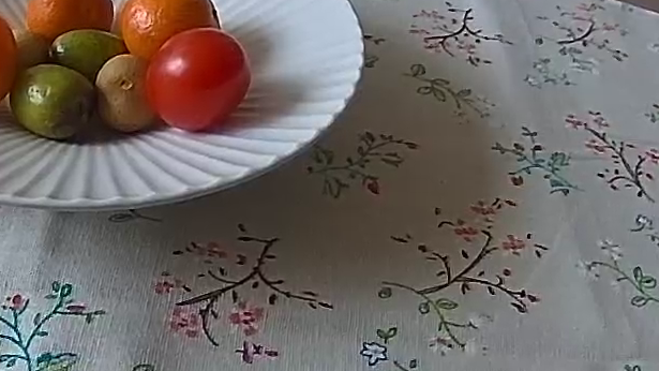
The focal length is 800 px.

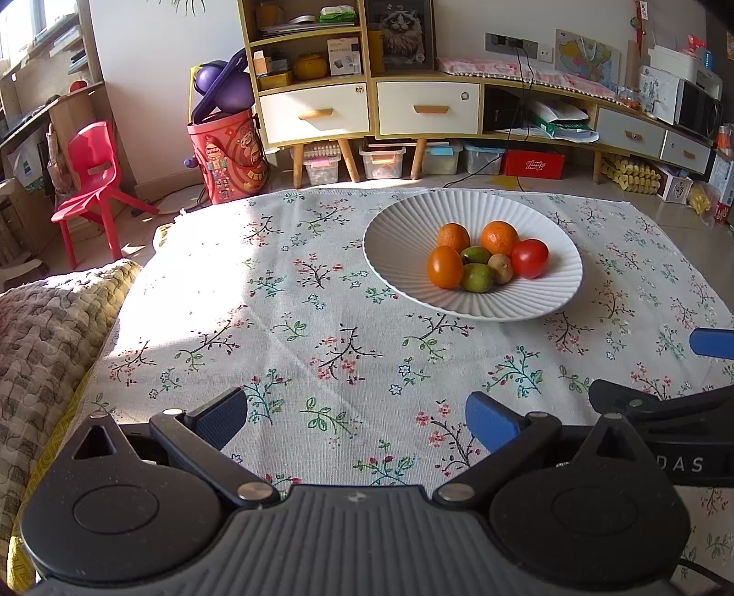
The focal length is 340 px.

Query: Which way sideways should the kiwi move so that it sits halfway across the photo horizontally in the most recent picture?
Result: Left
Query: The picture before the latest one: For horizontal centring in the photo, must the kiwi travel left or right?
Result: Right
